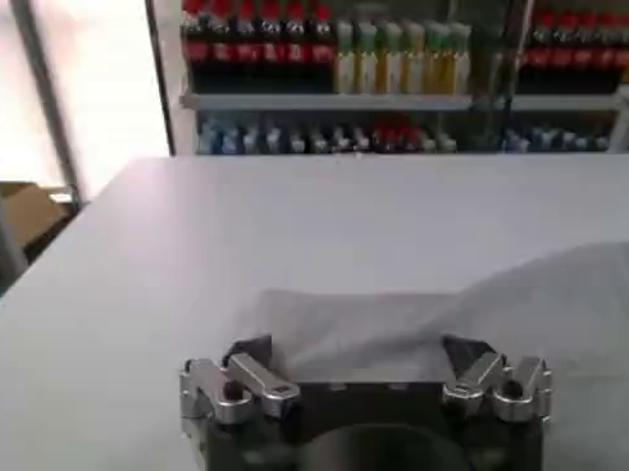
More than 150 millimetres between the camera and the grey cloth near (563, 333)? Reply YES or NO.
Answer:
YES
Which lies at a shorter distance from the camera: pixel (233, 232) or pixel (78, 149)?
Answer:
Pixel (233, 232)
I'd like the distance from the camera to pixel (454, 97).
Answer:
Roughly 1292 millimetres
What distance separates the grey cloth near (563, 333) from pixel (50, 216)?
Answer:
Roughly 1994 millimetres
